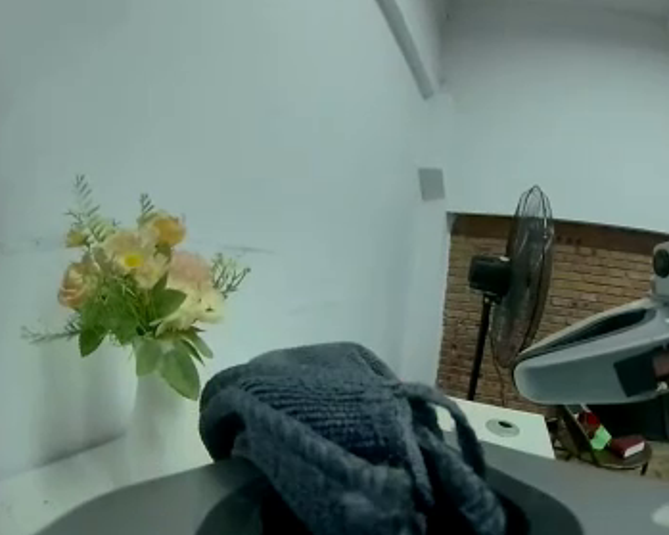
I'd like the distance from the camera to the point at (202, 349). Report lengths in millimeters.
242 mm
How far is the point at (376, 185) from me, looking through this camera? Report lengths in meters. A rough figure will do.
1.12 m
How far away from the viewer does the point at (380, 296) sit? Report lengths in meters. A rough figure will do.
1.24 m
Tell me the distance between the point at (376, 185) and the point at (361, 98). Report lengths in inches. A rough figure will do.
13 in
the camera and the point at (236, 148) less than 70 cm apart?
yes
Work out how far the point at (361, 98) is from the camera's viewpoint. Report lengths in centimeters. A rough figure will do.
94 cm
